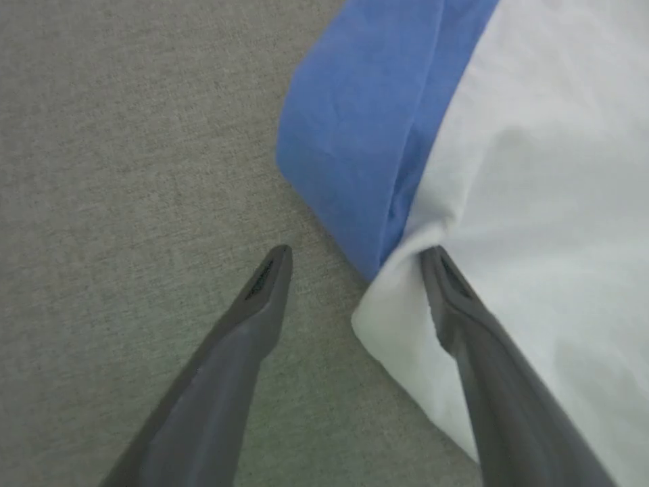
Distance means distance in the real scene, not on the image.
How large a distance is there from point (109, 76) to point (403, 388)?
0.160 m

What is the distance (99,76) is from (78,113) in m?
0.017

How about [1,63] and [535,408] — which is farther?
[1,63]

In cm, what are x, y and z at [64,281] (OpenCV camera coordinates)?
(-9.0, 1.3, 11.7)

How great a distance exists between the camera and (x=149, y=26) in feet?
0.433

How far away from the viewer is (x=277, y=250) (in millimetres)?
104

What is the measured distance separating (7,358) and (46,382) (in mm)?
17

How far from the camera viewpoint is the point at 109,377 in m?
0.114

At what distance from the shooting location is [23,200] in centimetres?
12.2

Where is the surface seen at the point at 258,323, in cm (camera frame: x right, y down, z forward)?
(-1.6, 1.9, 8.0)

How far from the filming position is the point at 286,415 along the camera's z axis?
0.112 metres

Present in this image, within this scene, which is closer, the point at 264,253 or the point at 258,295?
the point at 258,295

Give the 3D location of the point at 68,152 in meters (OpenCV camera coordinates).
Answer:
(-0.095, -0.034, 0.124)

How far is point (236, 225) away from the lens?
0.119m

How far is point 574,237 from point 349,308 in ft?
0.289

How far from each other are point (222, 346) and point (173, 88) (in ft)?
0.343

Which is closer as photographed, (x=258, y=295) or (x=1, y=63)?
(x=258, y=295)

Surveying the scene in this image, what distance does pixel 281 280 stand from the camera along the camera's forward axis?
0.093 m

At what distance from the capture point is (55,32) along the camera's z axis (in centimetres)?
13.3

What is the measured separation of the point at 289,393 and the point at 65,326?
0.261 feet

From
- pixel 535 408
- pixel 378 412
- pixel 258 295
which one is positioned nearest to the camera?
pixel 535 408

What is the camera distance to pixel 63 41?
13.2 centimetres

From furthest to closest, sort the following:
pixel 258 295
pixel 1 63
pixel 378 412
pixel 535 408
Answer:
pixel 1 63, pixel 378 412, pixel 258 295, pixel 535 408
